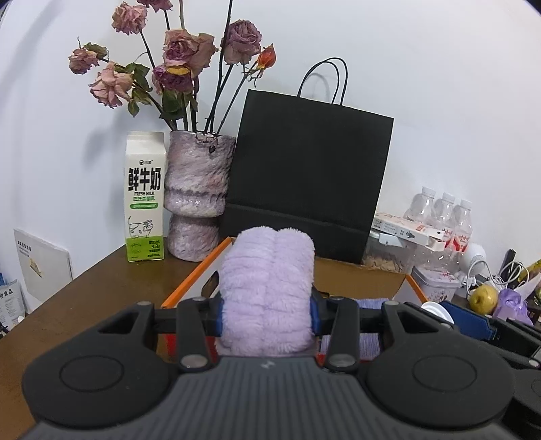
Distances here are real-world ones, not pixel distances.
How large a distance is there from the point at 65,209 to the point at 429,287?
3.217 ft

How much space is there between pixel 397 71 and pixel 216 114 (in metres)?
0.41

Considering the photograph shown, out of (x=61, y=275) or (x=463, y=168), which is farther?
(x=61, y=275)

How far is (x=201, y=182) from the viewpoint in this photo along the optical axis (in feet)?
1.34

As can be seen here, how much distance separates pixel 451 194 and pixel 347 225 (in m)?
0.32

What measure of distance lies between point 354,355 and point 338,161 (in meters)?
0.37

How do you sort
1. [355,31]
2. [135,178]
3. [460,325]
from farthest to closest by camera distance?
[355,31], [135,178], [460,325]

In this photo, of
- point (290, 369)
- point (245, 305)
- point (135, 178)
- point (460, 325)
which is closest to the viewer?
point (290, 369)

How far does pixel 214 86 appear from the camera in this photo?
475 mm

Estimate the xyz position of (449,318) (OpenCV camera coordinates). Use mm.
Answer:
(137, 70, 146)

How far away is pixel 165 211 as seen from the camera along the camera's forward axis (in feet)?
1.52

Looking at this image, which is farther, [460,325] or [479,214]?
[479,214]

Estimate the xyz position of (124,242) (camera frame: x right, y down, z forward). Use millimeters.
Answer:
(-390, 44, 599)

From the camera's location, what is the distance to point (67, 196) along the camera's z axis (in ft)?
1.91

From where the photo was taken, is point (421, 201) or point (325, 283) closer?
point (325, 283)

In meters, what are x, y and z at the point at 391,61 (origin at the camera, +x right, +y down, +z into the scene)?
(0.268, -0.359, 0.420)

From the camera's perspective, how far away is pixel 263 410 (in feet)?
0.14

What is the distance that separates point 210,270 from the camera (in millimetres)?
334

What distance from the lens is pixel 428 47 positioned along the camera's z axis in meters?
0.39

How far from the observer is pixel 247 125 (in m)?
0.39

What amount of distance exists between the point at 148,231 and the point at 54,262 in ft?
2.01

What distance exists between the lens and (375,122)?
0.36 metres

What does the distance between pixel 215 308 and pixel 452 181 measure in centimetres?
60.8
